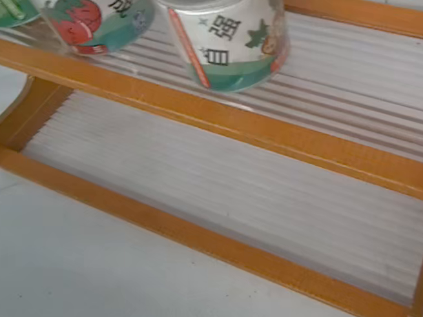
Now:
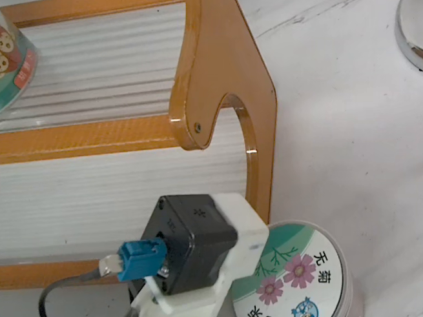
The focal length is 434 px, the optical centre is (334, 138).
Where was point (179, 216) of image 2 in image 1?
moved
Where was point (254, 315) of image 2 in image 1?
out of view
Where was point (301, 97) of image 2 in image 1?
out of view
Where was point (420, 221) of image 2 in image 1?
out of view
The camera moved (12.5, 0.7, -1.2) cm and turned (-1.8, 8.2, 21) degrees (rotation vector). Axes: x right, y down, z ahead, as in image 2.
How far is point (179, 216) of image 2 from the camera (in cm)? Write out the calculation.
Match in image 1: it moved, so can't triangulate
Depth ≈ 19.2 cm
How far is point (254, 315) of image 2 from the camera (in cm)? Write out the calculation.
Match in image 1: out of view, so can't triangulate
Depth ≈ 28.1 cm
